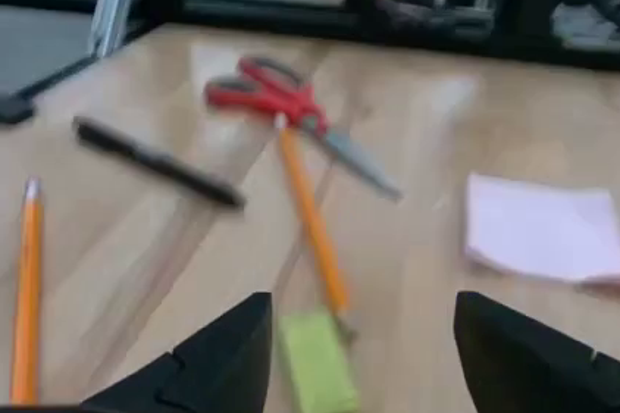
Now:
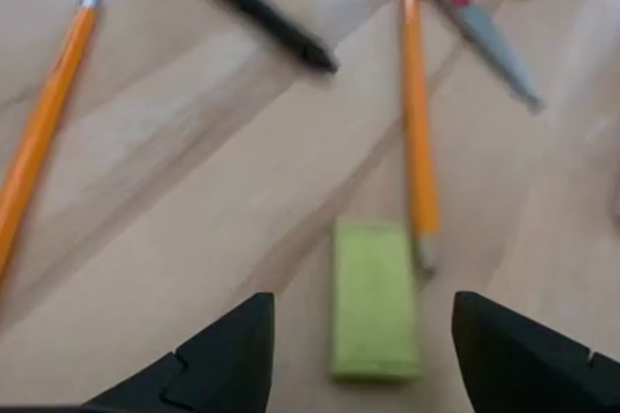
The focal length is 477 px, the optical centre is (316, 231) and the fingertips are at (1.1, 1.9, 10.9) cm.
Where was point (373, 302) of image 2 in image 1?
[318, 367]
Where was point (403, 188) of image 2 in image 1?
[317, 283]
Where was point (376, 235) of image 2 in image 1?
[306, 323]
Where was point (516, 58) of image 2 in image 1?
[373, 163]
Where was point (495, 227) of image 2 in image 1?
[389, 293]
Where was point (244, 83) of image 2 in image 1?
[177, 231]
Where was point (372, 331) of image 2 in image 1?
[323, 384]
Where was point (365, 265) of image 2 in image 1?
[303, 344]
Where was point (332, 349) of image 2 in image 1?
[298, 406]
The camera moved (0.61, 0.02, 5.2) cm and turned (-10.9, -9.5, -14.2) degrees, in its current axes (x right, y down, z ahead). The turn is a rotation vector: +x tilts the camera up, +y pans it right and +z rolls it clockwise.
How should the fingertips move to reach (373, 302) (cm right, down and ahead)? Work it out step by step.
Match in image 1: (318, 367)
Lens distortion: small
Corrected for the turn = (318, 367) rotated by (10.9, 9.5, 14.2) degrees = (374, 280)
Disparity in y = 280 − 302 = -22 px
Pixels from centre = 280 − 231 = 49 px
Depth = (focal length × move down − pixels from centre × move ahead) / disparity = (477 × 0.02 − 49 × 5.2) / (-22) = (9.54 − 254.8) / (-22) = -245.26 / (-22) = 11.1 cm
Right of the camera = (x − centre x) × depth / focal length = (373 − 316) × 11.1 / 477 = 1.3 cm
Down from the camera = (y − centre y) × depth / focal length = (302 − 231) × 11.1 / 477 = 1.7 cm
Offset = (right, down, depth) − fingertips = (1.3, 1.7, 11.1) − (1.1, 1.9, 10.9) = (0.2, -0.2, 0.2) cm
Between the fingers? yes
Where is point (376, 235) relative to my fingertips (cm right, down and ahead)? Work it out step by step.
Match in image 1: (306, 323)
Lens distortion: small
Corrected for the turn = (306, 323) rotated by (10.9, 9.5, 14.2) degrees = (373, 237)
Disparity in x = 373 − 376 = -3 px, too small to triangulate
Depth by eye ≈ 13.0 cm
Right of the camera = (x − centre x) × depth / focal length = (376 − 316) × 13.0 / 477 = 1.6 cm
Down from the camera = (y − centre y) × depth / focal length = (235 − 231) × 13.0 / 477 = 0.1 cm
Offset = (right, down, depth) − fingertips = (1.6, 0.1, 13.0) − (1.1, 1.9, 10.9) = (0.5, -1.8, 2.1) cm
Between the fingers? no
